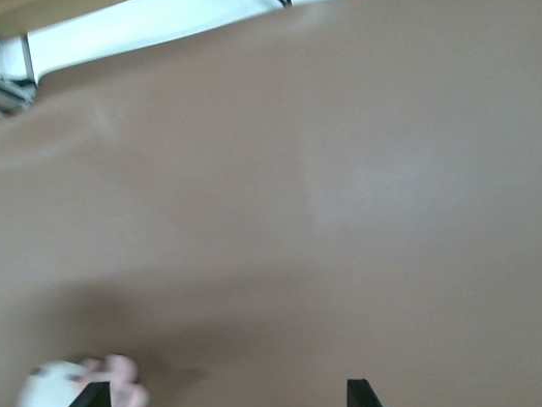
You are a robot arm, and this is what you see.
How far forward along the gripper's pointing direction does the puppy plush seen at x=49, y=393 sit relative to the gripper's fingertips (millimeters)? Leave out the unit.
322
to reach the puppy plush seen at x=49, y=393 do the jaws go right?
No
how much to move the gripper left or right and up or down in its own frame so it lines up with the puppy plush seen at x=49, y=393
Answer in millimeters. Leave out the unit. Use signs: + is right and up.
(-247, -170)
